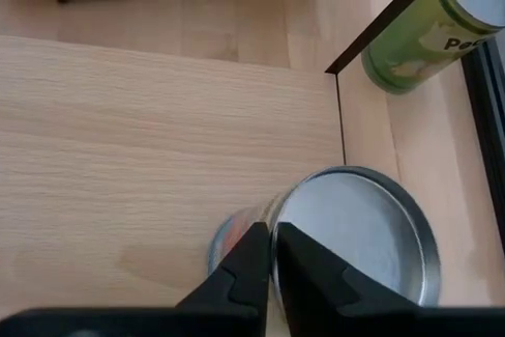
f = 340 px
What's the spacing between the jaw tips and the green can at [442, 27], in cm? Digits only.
23.4

